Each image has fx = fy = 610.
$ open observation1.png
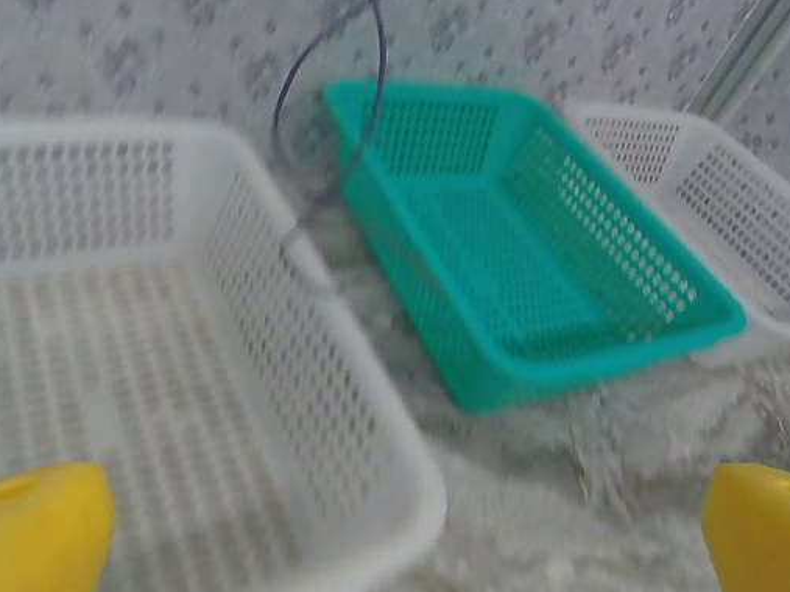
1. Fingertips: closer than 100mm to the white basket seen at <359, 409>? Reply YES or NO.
NO.
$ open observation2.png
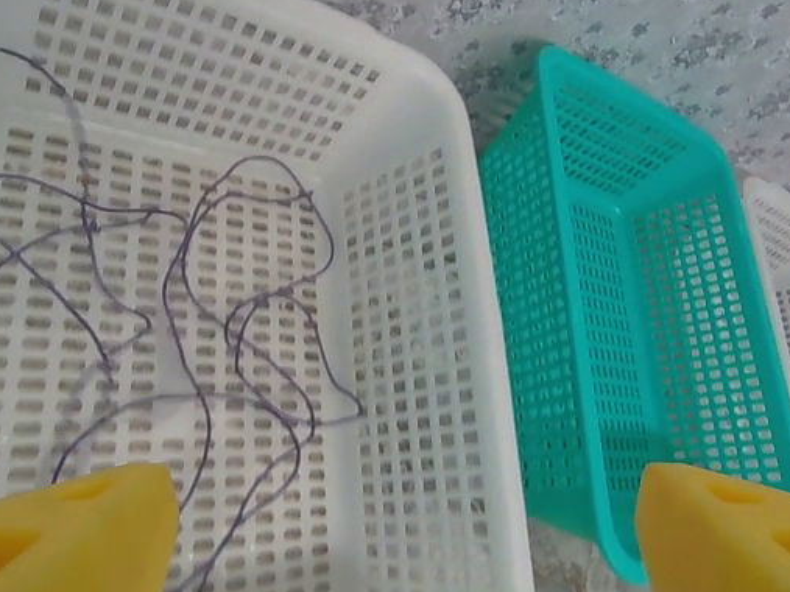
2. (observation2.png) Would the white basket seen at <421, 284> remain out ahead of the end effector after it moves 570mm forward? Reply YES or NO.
NO.
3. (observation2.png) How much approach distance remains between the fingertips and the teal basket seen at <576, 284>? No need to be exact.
~257mm.
